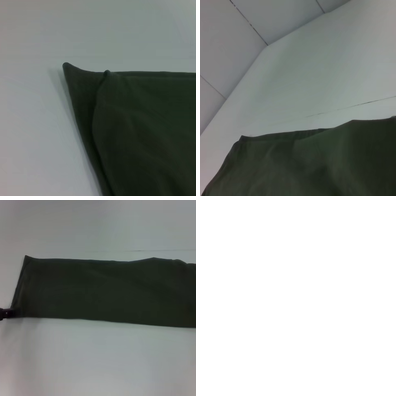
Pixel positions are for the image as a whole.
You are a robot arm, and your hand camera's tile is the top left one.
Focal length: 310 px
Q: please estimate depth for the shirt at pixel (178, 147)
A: approximately 26.1 cm
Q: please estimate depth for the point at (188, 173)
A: approximately 24.3 cm
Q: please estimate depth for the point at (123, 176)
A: approximately 23.8 cm
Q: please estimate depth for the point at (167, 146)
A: approximately 25.8 cm
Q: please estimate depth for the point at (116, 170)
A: approximately 24.2 cm
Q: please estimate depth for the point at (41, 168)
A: approximately 24.9 cm
